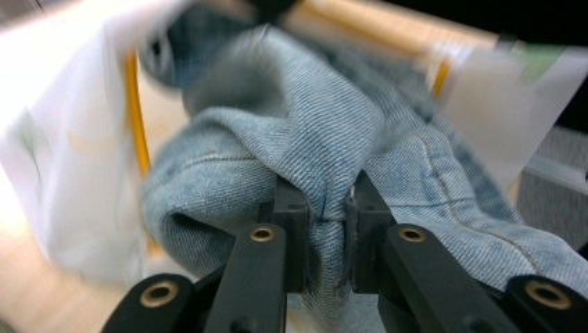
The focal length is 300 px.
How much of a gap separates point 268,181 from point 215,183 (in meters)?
0.02

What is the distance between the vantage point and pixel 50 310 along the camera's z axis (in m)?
0.19

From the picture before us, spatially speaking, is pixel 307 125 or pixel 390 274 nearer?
pixel 390 274

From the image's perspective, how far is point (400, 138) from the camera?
0.13m

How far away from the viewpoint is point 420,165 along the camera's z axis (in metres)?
0.12

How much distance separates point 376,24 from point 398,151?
0.37m

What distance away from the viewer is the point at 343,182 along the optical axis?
86 mm

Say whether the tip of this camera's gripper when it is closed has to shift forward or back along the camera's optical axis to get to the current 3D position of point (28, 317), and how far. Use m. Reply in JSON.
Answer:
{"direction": "forward", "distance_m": 0.074}

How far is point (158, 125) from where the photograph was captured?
0.29 metres

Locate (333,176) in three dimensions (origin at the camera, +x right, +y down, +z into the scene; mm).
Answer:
(11, 3, 86)

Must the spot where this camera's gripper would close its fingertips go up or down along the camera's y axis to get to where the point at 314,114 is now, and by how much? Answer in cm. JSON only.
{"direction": "up", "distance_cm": 2.3}

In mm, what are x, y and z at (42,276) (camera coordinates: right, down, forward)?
(-169, 74, 201)

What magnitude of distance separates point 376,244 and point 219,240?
5.3 cm

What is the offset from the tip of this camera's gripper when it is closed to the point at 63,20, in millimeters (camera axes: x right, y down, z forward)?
(-323, -207, 292)

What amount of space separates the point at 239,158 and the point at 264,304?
0.06m

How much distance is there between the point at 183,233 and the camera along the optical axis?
0.10 m

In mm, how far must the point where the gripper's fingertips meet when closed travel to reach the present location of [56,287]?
200

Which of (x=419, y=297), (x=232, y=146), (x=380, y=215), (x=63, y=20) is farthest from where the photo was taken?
(x=63, y=20)

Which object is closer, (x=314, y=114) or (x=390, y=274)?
(x=390, y=274)

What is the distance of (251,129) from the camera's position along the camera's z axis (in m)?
0.09

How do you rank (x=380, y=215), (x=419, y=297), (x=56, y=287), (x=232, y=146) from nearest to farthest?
1. (x=419, y=297)
2. (x=380, y=215)
3. (x=232, y=146)
4. (x=56, y=287)

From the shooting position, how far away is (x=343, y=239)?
0.266 feet

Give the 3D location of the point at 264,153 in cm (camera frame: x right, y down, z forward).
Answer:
(-0.9, -0.4, 8.9)

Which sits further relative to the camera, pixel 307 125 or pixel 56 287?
pixel 56 287

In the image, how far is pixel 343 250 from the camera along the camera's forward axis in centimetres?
8.1

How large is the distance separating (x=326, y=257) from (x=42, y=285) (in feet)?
0.72
